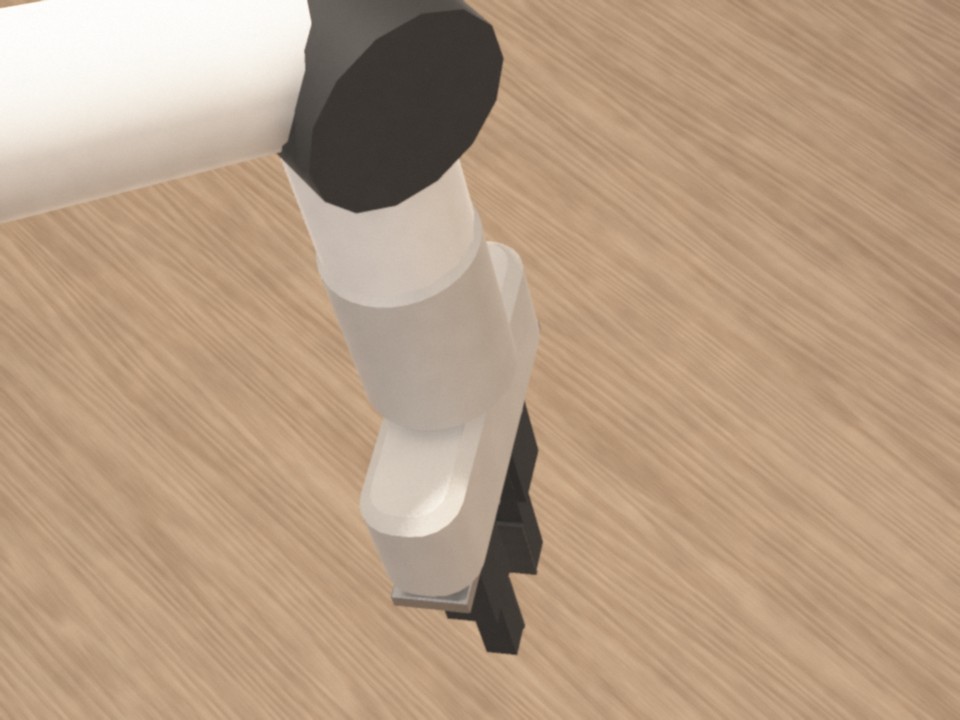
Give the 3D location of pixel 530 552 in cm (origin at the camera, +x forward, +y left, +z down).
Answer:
(66.8, -1.7, 6.6)

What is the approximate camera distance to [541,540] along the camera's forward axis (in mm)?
682

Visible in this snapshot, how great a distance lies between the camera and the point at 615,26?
91.02 inches

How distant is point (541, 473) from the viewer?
192.8 cm

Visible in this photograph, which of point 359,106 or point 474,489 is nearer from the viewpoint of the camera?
point 359,106

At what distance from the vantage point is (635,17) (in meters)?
2.320

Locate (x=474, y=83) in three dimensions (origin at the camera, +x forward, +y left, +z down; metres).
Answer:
(0.465, 0.001, -0.066)

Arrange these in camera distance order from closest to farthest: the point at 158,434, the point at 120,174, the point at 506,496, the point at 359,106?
1. the point at 120,174
2. the point at 359,106
3. the point at 506,496
4. the point at 158,434

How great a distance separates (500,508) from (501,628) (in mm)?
40

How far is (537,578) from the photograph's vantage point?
1.855 m

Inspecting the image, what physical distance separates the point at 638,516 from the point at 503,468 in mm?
1317

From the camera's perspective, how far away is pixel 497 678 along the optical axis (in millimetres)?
1791

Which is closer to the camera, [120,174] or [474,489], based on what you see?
[120,174]

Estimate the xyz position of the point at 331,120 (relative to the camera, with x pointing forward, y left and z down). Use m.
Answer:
(0.440, 0.034, -0.054)

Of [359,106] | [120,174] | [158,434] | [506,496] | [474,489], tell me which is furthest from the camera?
[158,434]

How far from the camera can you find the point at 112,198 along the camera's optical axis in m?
2.176

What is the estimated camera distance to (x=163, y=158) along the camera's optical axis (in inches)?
16.63

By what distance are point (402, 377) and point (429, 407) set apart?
15 millimetres

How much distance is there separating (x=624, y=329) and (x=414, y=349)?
151.5 cm

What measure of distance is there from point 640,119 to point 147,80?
1.836 meters

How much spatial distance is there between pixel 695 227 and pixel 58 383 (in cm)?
69.8

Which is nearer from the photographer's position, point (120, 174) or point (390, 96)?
point (120, 174)

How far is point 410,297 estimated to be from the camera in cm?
51.4
